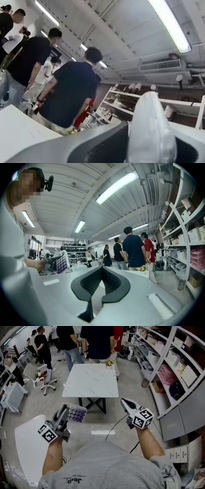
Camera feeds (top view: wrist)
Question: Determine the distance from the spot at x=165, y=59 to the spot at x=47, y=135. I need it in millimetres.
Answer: 2580 mm or so.

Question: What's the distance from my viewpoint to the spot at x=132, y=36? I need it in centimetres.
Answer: Approximately 231.7 cm.

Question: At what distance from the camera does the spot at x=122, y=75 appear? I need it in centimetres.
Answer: 462.8 cm, roughly.

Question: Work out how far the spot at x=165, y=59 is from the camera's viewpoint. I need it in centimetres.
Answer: That's 222.0 cm.

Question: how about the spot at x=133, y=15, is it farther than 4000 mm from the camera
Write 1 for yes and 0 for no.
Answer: 0

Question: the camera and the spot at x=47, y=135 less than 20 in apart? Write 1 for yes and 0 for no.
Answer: 0

